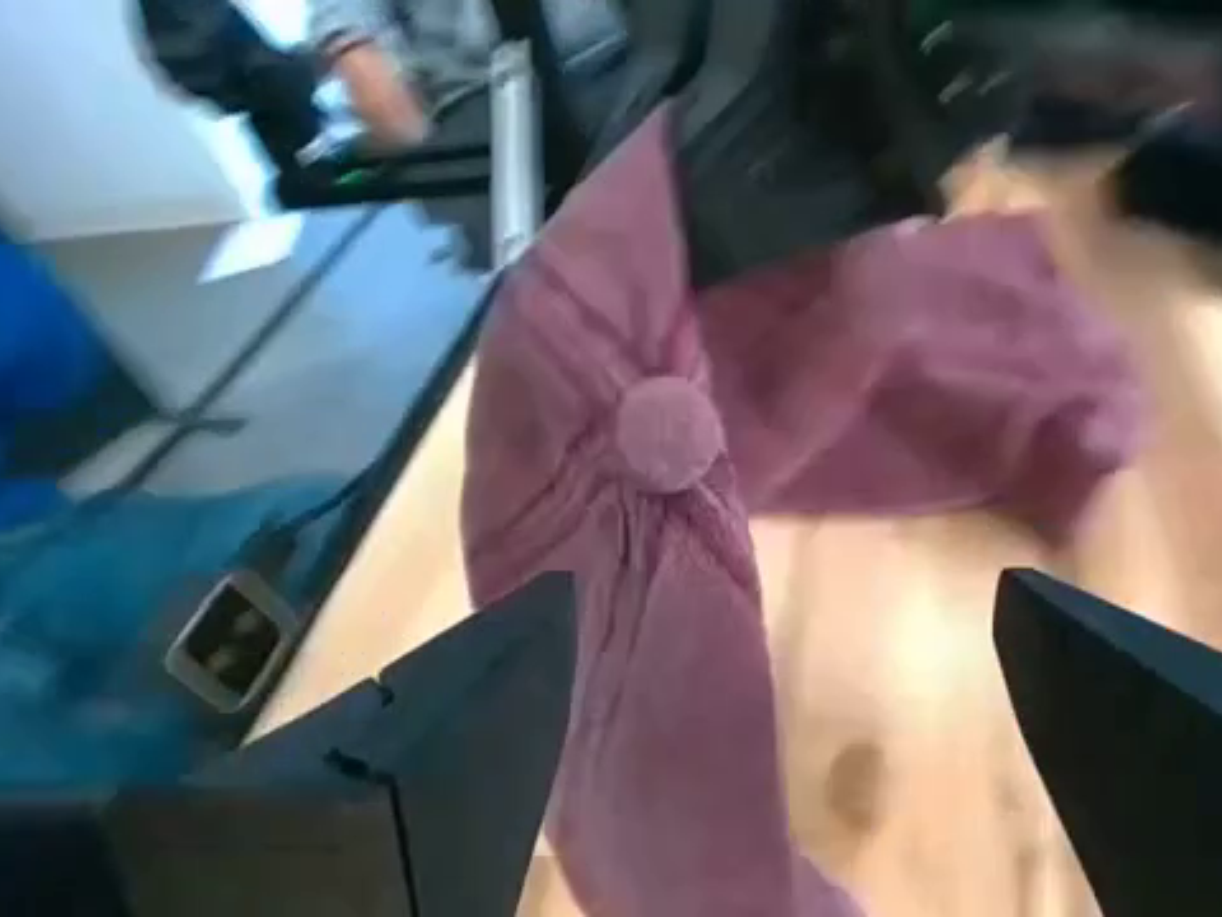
> If a second camera were placed far out along the first camera's view direction, facing back at it, which object would it see as closer, the maroon hat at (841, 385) or the top button at (670, 431)?
the maroon hat
> Dragging both straight at the camera, does the maroon hat reach it after the top button at (670, 431)?
yes
